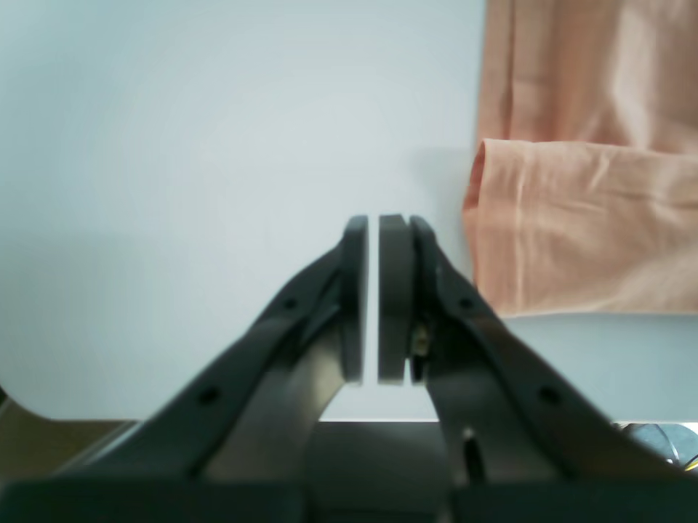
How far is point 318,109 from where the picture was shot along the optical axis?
0.224 m

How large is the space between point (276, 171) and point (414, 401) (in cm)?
15.5

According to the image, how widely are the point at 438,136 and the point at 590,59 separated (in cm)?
8.6

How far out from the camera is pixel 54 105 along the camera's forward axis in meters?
0.257

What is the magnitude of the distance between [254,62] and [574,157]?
0.183 meters

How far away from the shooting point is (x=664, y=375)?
0.646 feet

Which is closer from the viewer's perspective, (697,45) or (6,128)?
(697,45)

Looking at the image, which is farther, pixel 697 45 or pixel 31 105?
pixel 31 105

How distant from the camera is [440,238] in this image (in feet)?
0.699

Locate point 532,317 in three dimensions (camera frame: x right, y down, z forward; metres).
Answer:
(0.102, 0.031, 0.210)

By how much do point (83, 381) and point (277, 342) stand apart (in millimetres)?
259

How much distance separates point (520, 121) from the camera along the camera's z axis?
0.202 m

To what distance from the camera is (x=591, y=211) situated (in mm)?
200

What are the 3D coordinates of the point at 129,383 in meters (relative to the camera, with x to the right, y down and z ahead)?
(-0.138, 0.078, 0.262)

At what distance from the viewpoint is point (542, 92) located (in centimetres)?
19.9

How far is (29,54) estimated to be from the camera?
25.7cm

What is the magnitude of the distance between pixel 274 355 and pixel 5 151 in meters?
0.292

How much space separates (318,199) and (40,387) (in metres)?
0.225

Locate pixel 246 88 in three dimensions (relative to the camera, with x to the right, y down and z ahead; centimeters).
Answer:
(-5.8, -9.9, 23.2)

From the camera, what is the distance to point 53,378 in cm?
27.3
